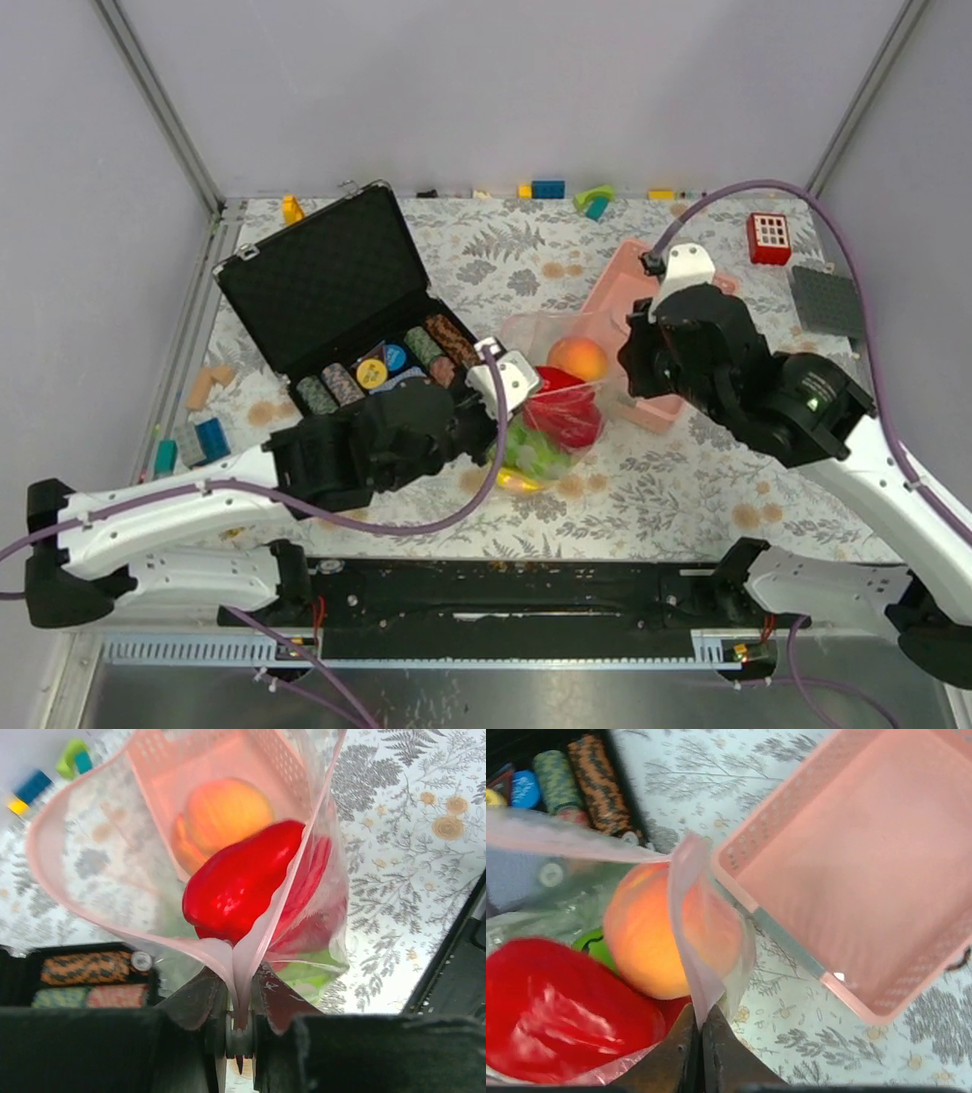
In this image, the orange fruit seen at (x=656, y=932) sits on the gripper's left.
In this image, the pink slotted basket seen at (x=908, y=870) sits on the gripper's right.
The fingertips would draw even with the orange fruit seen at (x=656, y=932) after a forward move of 5.9 centimeters.
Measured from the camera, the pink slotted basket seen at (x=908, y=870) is 42.5 centimeters away.
